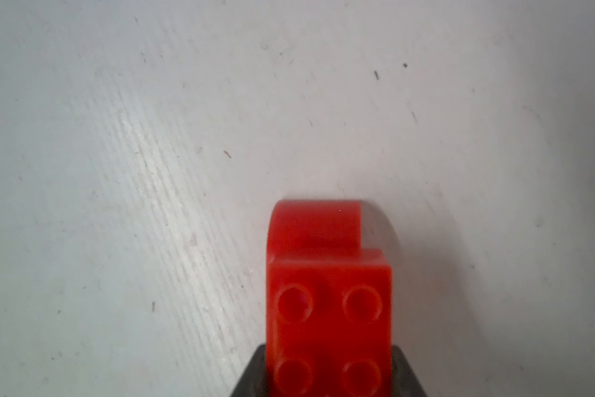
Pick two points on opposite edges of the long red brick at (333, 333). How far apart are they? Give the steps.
Actual size ~ 3.1 cm
Endpoints: (266, 333), (391, 333)
Size in the image = 391 - 266 = 125 px
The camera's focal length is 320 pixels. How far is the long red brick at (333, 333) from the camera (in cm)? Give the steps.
Distance = focal length * actual size / size in the image = 320 * 3.1 / 125 = 7.9 cm
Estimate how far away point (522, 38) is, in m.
0.120
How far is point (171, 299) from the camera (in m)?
0.129
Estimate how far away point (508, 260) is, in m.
0.119
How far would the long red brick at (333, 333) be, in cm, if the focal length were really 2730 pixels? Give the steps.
Distance = focal length * actual size / size in the image = 2730 * 3.1 / 125 = 67.7 cm
